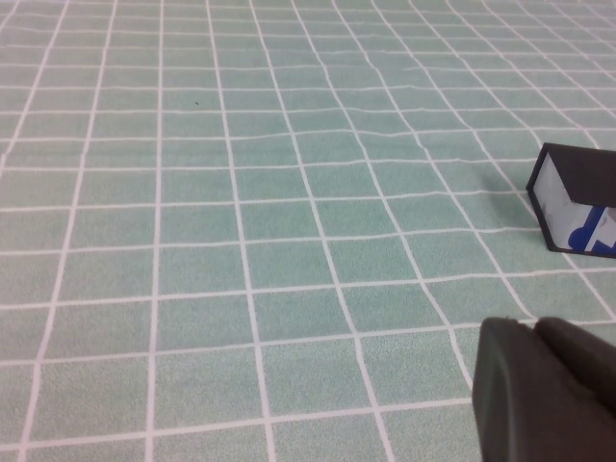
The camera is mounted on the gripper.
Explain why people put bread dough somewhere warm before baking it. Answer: Warmth helps the yeast make gas, so the dough rises faster.
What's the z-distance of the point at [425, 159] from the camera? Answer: 43.4 centimeters.
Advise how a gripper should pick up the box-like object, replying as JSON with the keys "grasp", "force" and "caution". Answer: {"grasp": "close the fingers on two opposite sides", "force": "light to moderate", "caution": "bring the whole object into view first, since it is cut off by the edge of the photo"}
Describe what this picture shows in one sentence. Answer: A pale green surface with a grid of whitish lines fills the view, with a small black, white and blue box-like object at the right edge and dark gripper fingers in the lower right corner.
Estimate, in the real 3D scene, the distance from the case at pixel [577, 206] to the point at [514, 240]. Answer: 4.1 centimeters.
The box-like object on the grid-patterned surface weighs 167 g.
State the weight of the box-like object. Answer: 167 g
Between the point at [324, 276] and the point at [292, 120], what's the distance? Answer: 18.3 centimeters.
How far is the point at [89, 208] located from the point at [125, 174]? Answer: 4.2 centimeters.
